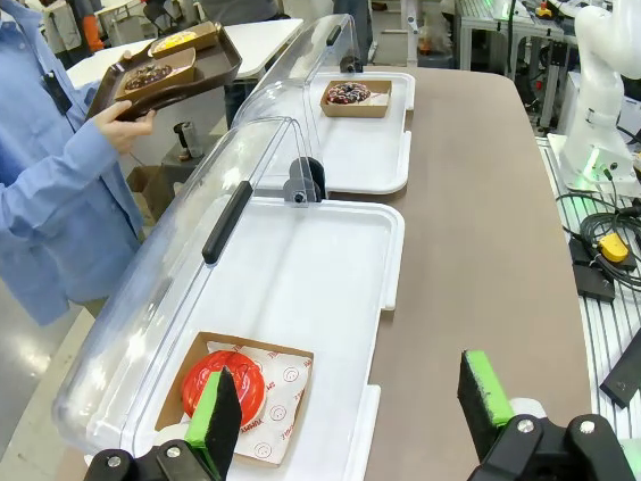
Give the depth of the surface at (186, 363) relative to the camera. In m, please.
0.444
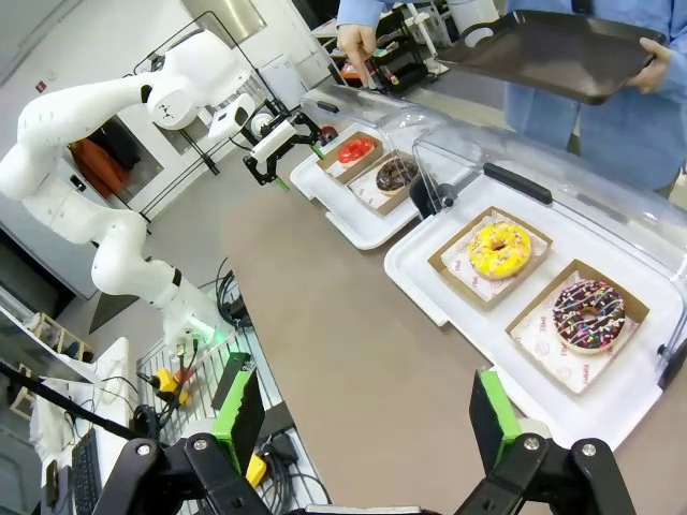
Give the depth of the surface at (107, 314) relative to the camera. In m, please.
3.275
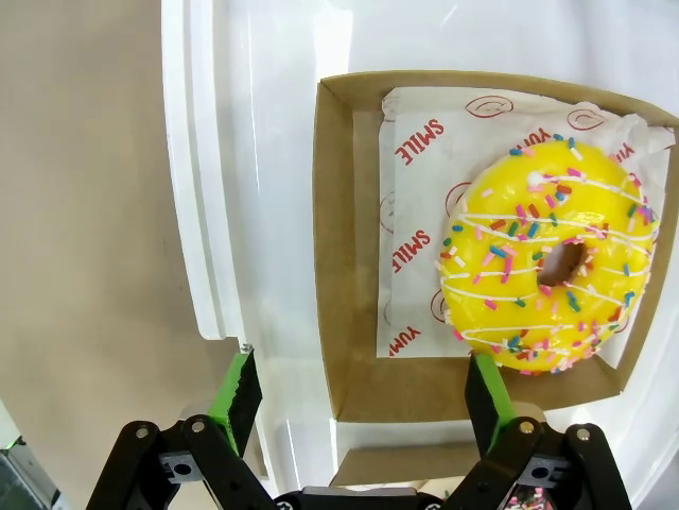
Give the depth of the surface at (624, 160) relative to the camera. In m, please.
0.119
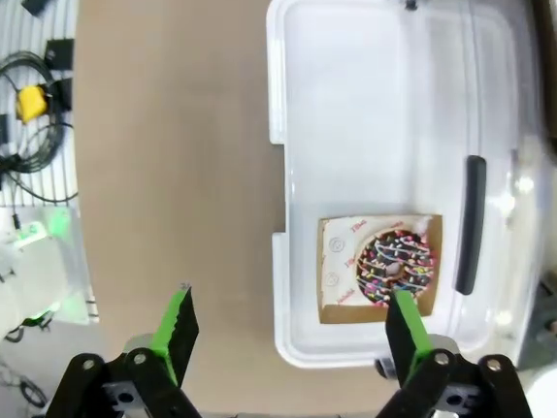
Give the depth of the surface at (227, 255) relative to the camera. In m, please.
0.418
